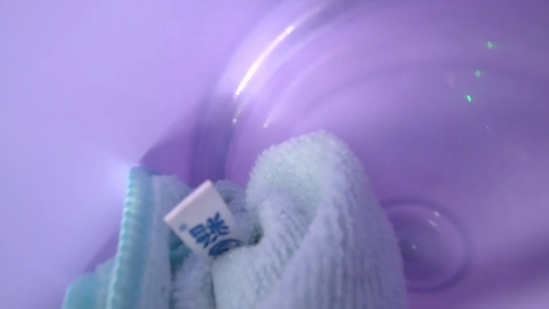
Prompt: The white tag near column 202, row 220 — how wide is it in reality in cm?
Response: 2.0

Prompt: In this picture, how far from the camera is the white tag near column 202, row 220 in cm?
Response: 7.5

